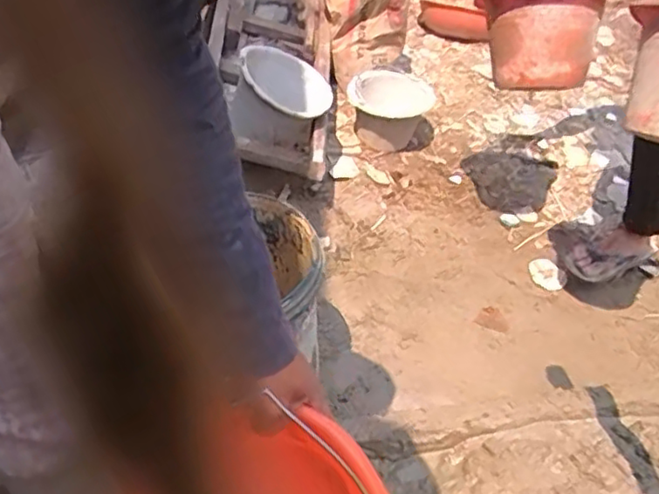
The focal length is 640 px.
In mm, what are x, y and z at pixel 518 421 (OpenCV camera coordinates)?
(310, 285, 1048)

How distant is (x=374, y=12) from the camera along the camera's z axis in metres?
2.017

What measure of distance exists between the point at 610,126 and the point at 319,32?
980mm

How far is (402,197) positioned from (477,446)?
32.99 inches

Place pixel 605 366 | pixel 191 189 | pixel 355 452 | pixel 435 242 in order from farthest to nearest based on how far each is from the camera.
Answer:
1. pixel 435 242
2. pixel 605 366
3. pixel 355 452
4. pixel 191 189

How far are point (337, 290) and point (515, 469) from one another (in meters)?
0.587

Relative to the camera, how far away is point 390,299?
1431 mm

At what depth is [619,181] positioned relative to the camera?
1.742 m

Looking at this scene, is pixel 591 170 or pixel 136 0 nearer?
pixel 136 0

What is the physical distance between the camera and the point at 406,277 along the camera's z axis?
1.478 metres

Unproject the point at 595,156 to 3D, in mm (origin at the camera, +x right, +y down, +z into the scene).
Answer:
(786, -267, 1878)

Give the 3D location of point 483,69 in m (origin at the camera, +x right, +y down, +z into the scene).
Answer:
(0.561, -0.649, 2.320)

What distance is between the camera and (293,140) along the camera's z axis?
178.8 cm

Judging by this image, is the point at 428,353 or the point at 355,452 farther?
the point at 428,353

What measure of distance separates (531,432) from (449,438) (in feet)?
0.432

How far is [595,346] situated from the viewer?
1347 mm

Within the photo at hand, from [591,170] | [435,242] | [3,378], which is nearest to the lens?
[3,378]

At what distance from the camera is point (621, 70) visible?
7.344 feet

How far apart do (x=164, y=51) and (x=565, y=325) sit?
45.80 inches

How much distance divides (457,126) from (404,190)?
0.393 meters

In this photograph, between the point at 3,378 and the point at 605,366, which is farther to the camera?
the point at 605,366

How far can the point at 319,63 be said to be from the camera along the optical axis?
1.957 m

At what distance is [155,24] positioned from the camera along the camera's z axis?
16.47 inches
